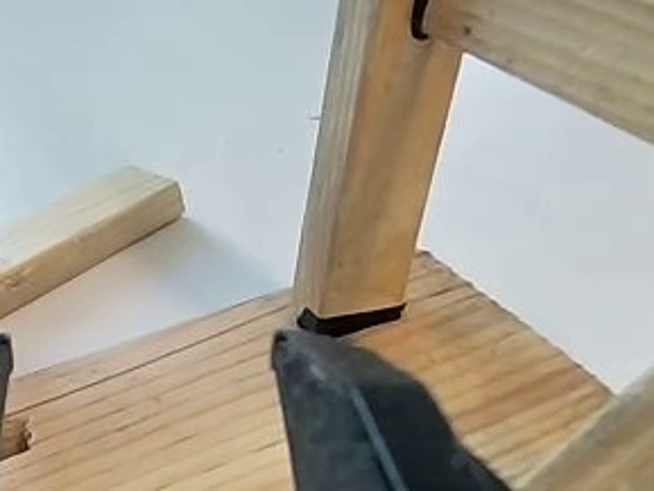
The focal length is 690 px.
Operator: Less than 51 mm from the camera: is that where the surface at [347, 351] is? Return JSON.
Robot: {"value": false}
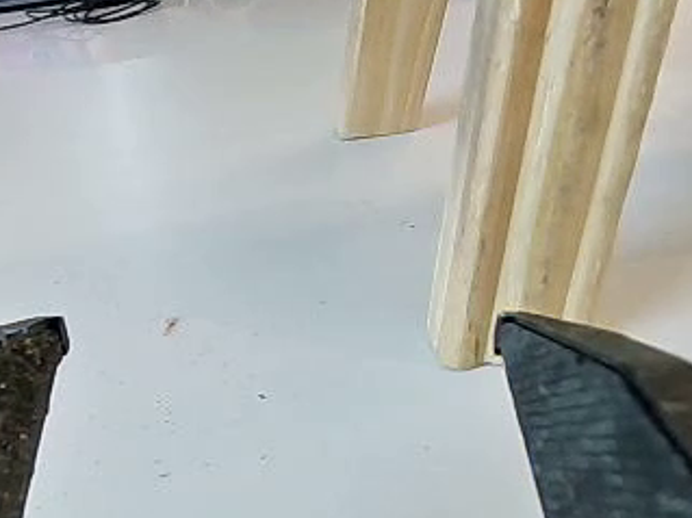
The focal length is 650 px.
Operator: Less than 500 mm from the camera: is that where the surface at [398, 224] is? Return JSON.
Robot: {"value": true}
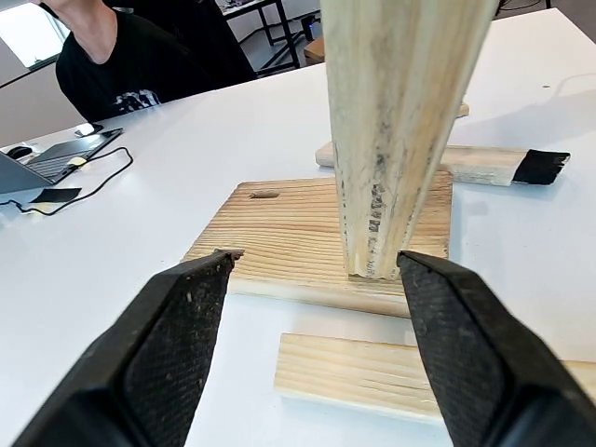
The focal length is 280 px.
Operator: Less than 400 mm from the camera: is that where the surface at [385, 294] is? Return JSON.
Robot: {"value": true}
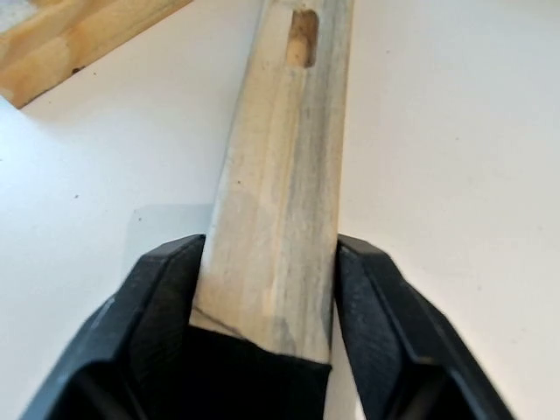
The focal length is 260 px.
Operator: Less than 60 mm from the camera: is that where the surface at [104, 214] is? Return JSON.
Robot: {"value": false}
